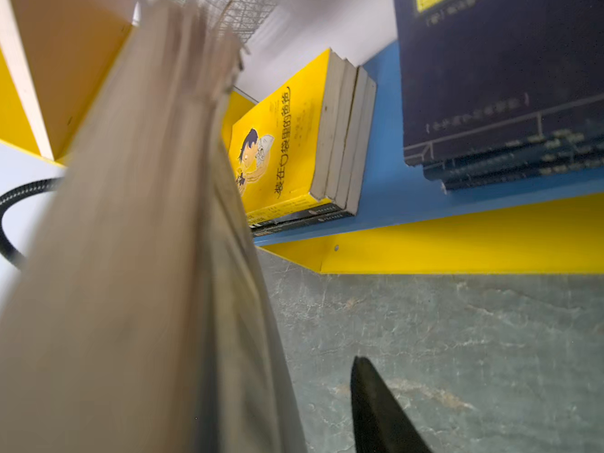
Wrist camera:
(1) Approaching the book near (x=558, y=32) to sweep it apart from the cartoon boy: come at it from the right or left, in camera terms?
Solution: left
(2) Is this statement true or false: the cartoon boy is not to the left of the book?
Solution: false
(3) Considering only the book and the cartoon boy, is the cartoon boy in the background or the foreground?
Solution: the background
(4) Moving straight from the camera at a steady speed, which of the cartoon boy or the book would be reached sooner?
Solution: the book
(5) For a narrow frame that holds only half the photo, left or right, which half should go in so the part of the blue board near (x=400, y=199) is excluded?
Solution: left
(6) For someone facing the lens head-on, which arm, right or left, would have to reach across their body to touch the blue board near (x=400, y=199)?
Solution: right
